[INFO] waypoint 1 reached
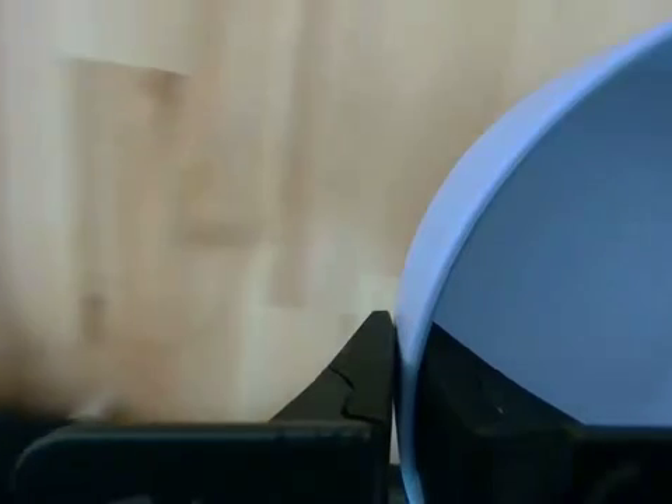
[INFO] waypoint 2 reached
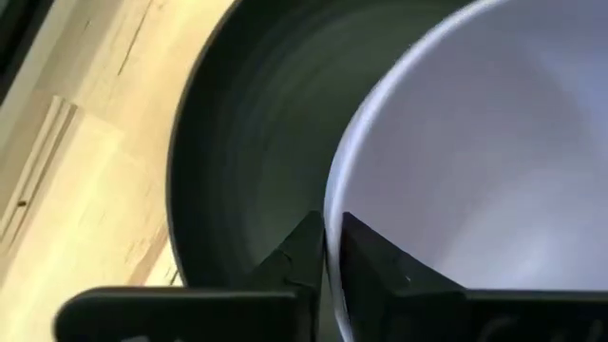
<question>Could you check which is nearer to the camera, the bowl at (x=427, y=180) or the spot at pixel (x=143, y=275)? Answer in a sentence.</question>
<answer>That's the bowl at (x=427, y=180).</answer>
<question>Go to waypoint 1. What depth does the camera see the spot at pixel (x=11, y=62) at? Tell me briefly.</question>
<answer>Roughly 18.6 cm from the viewpoint.</answer>
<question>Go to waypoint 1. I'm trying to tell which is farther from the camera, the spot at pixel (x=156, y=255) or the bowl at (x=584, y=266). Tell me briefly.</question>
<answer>The spot at pixel (x=156, y=255), by depth.</answer>
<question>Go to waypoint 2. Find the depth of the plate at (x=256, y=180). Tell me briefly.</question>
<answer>16.1 cm.</answer>
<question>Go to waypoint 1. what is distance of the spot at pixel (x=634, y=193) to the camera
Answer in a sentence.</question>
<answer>Its depth is about 10.9 cm.</answer>
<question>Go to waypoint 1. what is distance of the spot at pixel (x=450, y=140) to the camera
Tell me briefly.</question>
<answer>19.3 cm.</answer>
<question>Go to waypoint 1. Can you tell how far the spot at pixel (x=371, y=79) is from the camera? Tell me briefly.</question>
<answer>Looks like 18.6 cm.</answer>
